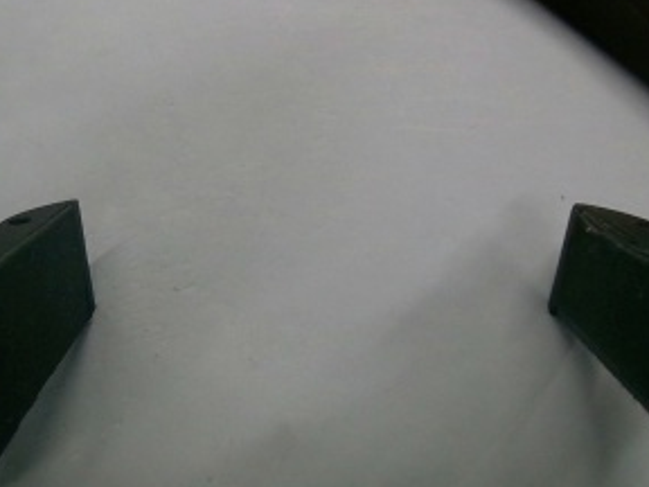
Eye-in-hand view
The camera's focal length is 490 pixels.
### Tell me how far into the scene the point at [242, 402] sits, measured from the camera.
3.5 in

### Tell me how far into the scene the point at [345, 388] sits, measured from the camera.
3.6 in

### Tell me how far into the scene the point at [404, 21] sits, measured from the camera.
5.1 in

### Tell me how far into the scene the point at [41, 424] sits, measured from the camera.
3.3 in

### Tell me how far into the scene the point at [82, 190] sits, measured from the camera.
4.1 in

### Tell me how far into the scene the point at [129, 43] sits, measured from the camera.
4.7 in

